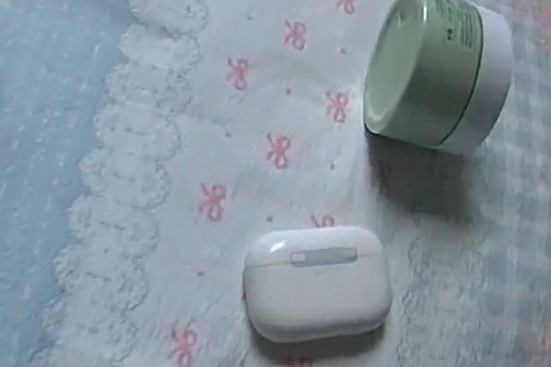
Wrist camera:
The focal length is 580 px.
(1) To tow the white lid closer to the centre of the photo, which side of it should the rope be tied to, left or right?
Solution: left
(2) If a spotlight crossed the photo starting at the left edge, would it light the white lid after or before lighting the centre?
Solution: after
